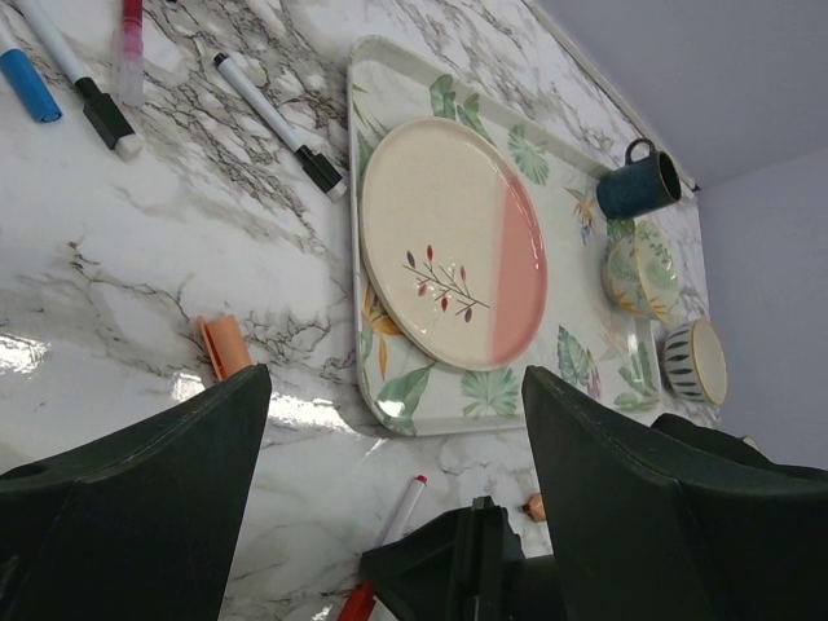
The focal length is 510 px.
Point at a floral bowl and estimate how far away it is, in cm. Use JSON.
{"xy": [630, 271], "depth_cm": 53.4}
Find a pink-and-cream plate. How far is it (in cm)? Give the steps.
Position in the image: (453, 239)
Opposite edges: (411, 121), (493, 368)
Span in pixels = sqrt((493 - 411)**2 + (368 - 121)**2) = 260 px
Actual span ~ 20.4 cm
Distance = focal length * actual span / span in pixels = 510 * 20.4 / 260 = 40.0 cm
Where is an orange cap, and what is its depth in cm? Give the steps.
Position in the image: (228, 352)
Opposite edges: (207, 349), (241, 336)
Span in pixels = sqrt((241 - 207)**2 + (349 - 336)**2) = 36 px
Actual span ~ 1.9 cm
Distance = focal length * actual span / span in pixels = 510 * 1.9 / 36 = 26.9 cm
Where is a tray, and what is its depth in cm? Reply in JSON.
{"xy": [599, 348], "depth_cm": 55.2}
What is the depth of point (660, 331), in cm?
68.3
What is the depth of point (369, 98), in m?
0.39
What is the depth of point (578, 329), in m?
0.53
